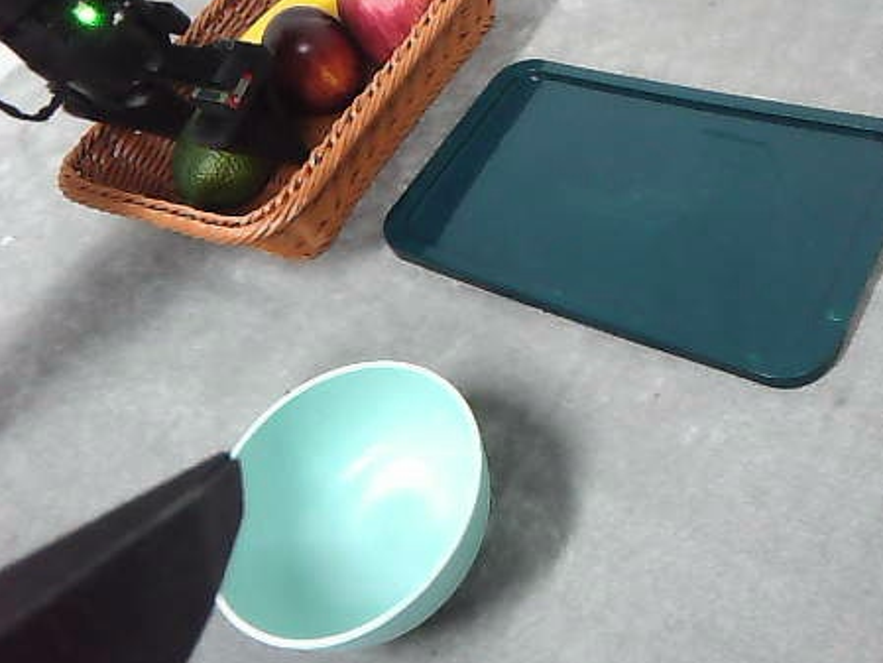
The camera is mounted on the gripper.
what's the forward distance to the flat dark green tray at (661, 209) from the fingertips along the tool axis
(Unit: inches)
13.5 inches.

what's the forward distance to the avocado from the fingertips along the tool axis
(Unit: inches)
15.5 inches.

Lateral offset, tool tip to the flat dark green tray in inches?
Right: 2.0 inches.

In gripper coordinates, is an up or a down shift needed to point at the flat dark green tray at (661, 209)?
Down.

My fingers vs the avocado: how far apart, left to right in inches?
Left: 7.8 inches.

